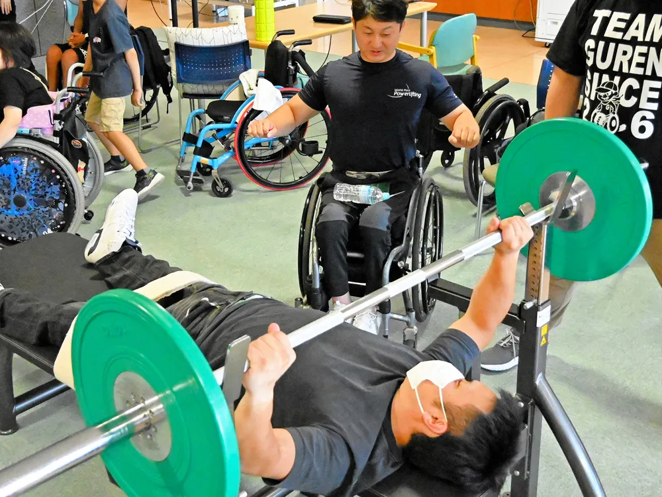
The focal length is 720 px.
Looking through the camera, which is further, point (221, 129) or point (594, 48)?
point (221, 129)

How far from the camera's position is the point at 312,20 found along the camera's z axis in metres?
4.82

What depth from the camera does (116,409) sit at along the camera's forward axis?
1.16 m

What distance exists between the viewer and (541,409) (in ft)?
5.55

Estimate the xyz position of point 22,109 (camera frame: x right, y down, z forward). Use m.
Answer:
(-1.35, -0.61, 3.18)

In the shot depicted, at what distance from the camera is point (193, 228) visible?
3586 millimetres

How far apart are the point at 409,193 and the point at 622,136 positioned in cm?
80

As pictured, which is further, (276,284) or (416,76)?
(276,284)

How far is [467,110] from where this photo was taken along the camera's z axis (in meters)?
2.48

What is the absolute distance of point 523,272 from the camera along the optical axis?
3143 millimetres

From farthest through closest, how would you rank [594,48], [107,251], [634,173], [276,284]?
[276,284] > [107,251] > [594,48] > [634,173]

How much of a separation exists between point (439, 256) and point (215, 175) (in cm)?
161

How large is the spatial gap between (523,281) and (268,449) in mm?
2131

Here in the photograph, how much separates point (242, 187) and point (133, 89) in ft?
2.60

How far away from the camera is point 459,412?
1.39 metres

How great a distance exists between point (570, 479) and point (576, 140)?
0.96 m

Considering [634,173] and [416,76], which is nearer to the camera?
[634,173]

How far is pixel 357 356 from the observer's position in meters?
1.60

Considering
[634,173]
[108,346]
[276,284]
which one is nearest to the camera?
[108,346]

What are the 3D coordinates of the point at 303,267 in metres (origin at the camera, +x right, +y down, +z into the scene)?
(-0.10, 0.07, 2.52)

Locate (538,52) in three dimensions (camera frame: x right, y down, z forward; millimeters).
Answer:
(1986, -1878, 6926)

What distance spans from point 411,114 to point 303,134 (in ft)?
5.81

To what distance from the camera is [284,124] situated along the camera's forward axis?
2531 millimetres
